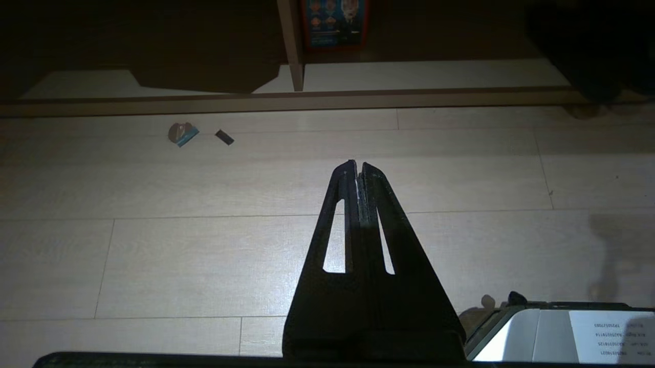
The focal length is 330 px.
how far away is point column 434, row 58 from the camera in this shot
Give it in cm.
I'd say 73.7 centimetres.
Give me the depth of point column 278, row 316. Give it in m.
0.634 metres or so.
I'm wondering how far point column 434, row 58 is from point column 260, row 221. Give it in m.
My estimate is 0.522 metres.
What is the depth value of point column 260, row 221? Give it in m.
I'd say 0.700 metres.
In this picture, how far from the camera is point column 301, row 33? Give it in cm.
69.8 centimetres or so.
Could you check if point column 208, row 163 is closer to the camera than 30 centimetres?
no
